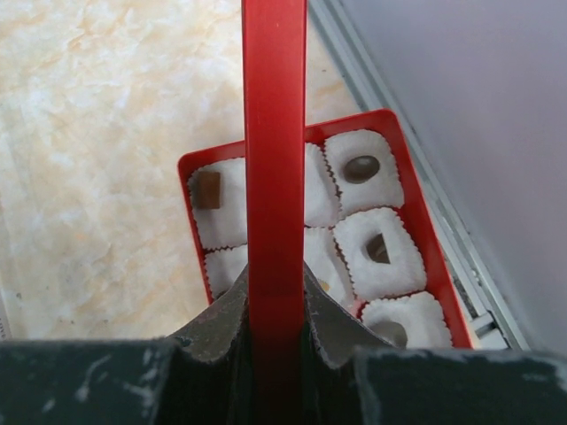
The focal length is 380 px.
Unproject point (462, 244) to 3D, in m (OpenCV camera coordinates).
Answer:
(0.184, 0.033, 0.390)

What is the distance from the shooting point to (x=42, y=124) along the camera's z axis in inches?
15.20

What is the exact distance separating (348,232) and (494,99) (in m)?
0.173

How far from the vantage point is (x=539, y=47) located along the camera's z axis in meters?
0.257

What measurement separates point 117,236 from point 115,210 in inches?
1.03

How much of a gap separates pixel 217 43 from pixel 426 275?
326 millimetres

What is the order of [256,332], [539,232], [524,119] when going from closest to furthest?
1. [256,332]
2. [524,119]
3. [539,232]

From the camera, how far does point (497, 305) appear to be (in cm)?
38.2

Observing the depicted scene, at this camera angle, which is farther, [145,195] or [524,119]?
[145,195]

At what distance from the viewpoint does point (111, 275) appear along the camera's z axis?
363mm

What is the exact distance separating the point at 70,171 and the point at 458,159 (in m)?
0.391

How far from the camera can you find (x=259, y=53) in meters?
0.075

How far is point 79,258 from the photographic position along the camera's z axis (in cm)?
36.4

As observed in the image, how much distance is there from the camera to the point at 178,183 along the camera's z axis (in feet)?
1.256

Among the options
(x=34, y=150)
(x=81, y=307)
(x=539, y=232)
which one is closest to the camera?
(x=539, y=232)

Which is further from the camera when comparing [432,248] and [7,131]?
[7,131]

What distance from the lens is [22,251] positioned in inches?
14.29

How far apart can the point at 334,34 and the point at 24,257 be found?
39.1cm

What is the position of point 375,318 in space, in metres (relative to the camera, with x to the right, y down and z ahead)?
(0.089, 0.102, 0.367)

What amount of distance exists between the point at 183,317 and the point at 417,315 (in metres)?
0.225

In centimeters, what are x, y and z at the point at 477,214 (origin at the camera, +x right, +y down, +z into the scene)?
(20.0, 0.2, 39.1)

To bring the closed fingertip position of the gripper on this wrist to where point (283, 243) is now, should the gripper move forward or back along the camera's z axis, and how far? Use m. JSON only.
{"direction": "back", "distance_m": 0.064}

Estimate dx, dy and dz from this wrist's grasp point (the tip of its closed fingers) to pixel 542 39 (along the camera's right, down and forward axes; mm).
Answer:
(175, -138, 103)

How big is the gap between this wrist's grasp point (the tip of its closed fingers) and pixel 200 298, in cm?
23.5

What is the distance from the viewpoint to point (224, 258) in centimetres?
36.7

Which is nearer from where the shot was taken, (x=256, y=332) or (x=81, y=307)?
(x=256, y=332)

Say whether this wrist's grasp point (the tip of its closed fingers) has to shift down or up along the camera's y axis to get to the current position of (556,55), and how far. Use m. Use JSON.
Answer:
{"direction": "up", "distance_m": 0.125}
